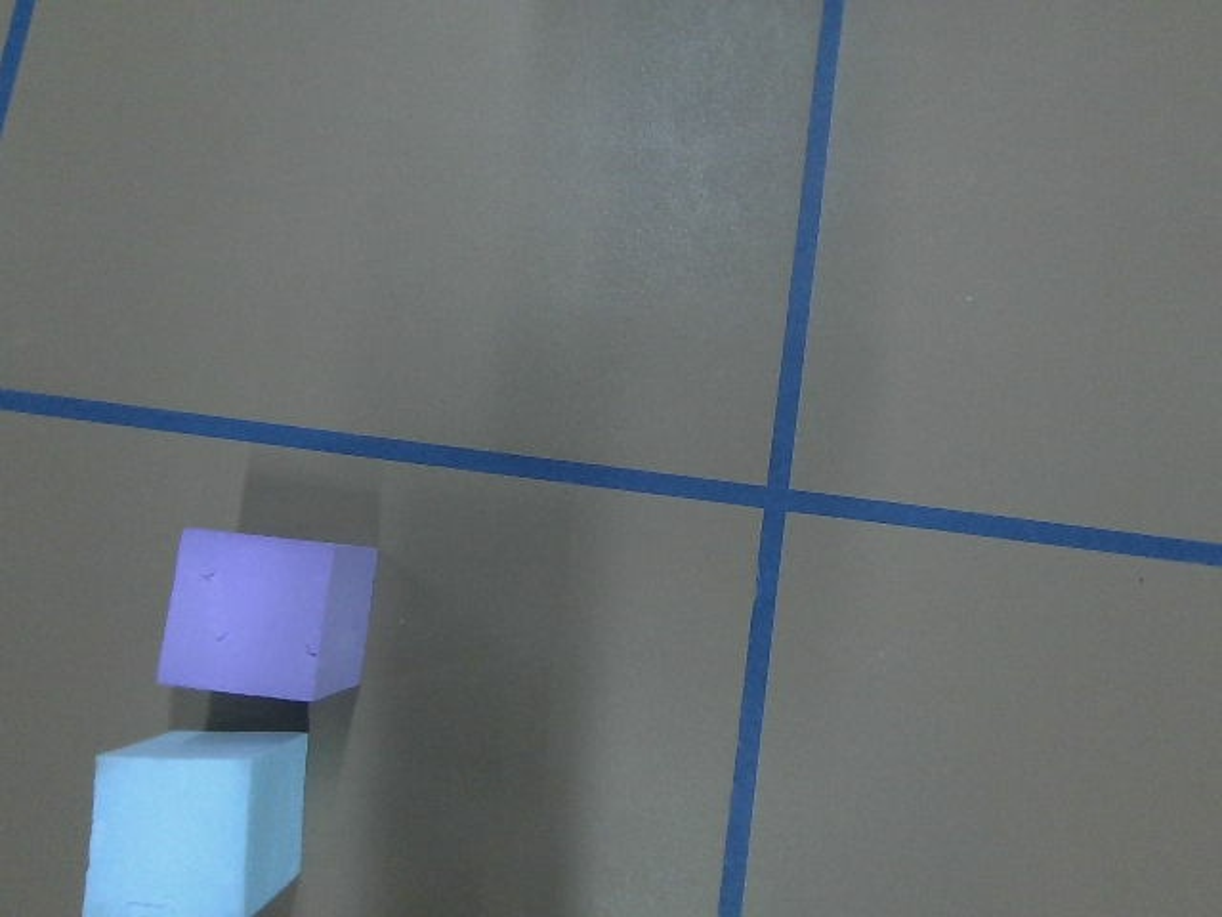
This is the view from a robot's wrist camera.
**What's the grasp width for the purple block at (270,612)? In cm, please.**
7.7

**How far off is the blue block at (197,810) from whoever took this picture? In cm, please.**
32.6

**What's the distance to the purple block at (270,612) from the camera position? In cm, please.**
33.8

